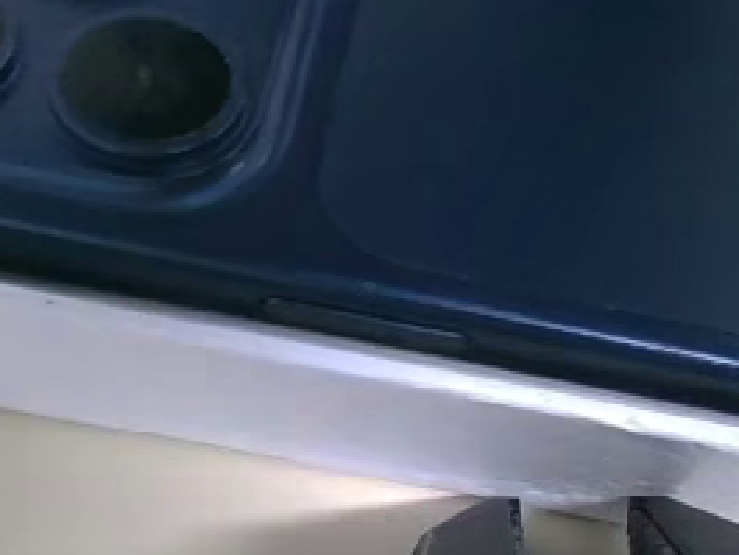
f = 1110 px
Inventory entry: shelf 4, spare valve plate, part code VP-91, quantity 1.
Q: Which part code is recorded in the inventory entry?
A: VP-91
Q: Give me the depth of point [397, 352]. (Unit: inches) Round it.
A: About 4 inches.
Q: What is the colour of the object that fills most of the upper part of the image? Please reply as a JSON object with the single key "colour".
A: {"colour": "dark blue"}
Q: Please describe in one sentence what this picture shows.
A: The picture is a close view of a dark blue phone with a raised camera area, resting on a white box above a pale surface, with two dark gripper tips at the bottom edge.
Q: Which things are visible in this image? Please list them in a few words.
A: Phone, white box, pale surface, gripper tips
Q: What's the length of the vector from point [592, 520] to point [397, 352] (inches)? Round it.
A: About 1 inch.
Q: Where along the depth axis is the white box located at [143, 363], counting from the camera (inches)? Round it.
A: About 4 inches.
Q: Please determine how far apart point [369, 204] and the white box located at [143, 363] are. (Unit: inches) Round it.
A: About 1 inch.
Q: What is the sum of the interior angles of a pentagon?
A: The interior angles of a pentagon sum to 540 degrees.
